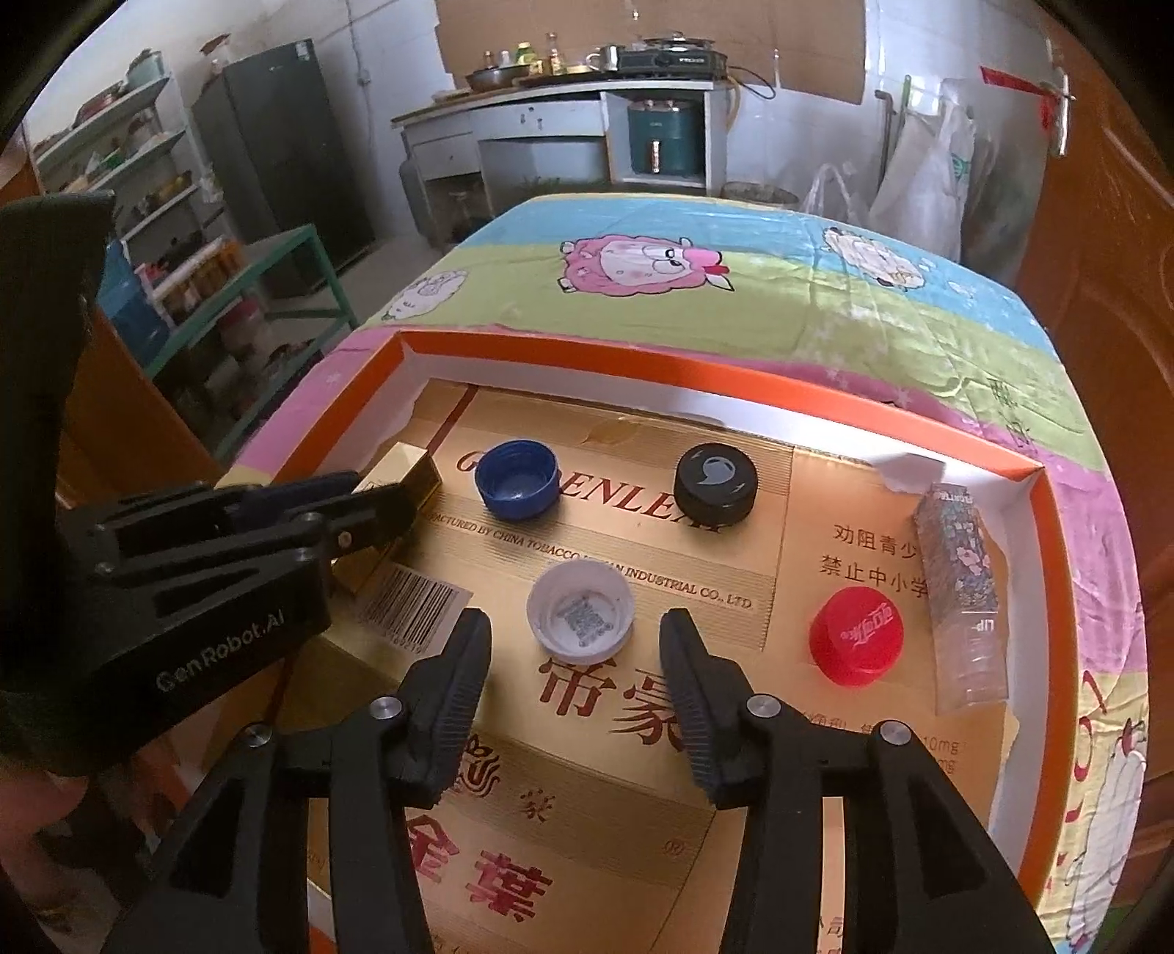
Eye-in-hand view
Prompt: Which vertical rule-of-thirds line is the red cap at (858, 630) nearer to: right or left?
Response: right

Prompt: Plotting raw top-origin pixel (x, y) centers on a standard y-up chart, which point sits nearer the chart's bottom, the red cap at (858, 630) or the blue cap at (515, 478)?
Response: the blue cap

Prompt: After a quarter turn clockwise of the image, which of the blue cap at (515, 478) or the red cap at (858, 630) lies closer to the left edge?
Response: the red cap

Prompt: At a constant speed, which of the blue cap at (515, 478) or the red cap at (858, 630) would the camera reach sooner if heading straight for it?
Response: the red cap

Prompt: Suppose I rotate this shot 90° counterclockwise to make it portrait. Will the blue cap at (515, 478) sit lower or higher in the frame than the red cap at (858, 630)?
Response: lower

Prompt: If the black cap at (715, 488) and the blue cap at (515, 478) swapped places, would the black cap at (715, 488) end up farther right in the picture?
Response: no

